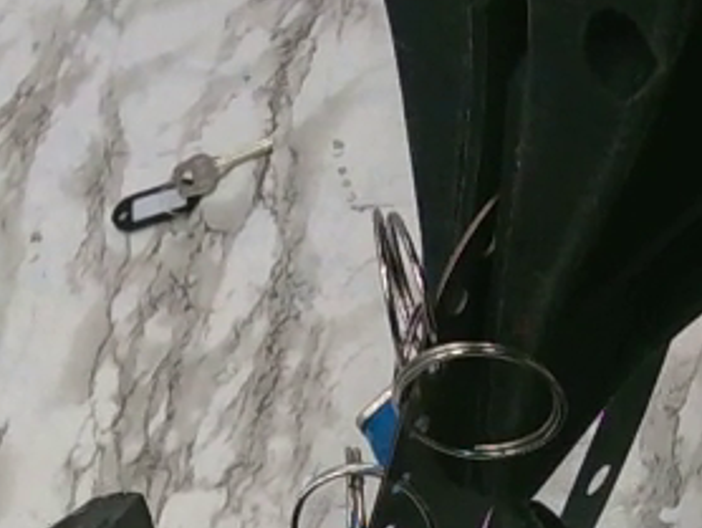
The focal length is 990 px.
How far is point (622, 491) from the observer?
372 mm

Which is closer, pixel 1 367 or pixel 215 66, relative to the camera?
pixel 1 367

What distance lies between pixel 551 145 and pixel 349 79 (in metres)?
0.403

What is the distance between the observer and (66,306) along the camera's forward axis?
0.497 meters

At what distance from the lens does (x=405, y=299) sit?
0.139 metres

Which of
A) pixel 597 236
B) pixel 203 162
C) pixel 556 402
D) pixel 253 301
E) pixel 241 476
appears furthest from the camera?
pixel 203 162

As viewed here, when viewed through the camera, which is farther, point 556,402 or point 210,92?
point 210,92

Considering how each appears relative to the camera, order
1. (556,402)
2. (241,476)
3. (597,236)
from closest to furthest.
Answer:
(597,236)
(556,402)
(241,476)

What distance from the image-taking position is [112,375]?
0.470 meters

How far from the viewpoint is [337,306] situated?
449 mm

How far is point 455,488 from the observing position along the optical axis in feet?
0.481

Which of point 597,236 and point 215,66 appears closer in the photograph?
point 597,236

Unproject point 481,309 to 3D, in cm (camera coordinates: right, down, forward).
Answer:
(1.8, 0.6, 13.4)

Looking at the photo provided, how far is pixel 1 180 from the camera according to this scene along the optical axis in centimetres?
55.1

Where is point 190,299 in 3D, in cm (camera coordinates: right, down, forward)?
(-7.6, 1.8, 47.6)

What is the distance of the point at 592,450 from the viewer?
0.195m

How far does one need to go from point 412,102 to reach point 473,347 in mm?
33

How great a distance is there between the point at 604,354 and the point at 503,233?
0.111ft

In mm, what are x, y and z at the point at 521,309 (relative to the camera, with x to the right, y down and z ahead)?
(22, 6, 129)

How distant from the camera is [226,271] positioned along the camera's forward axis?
47.7 centimetres

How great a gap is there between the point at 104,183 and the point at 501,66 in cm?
43.4

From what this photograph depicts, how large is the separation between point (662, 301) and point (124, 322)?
1.211 ft

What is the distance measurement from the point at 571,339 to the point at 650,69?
48 mm
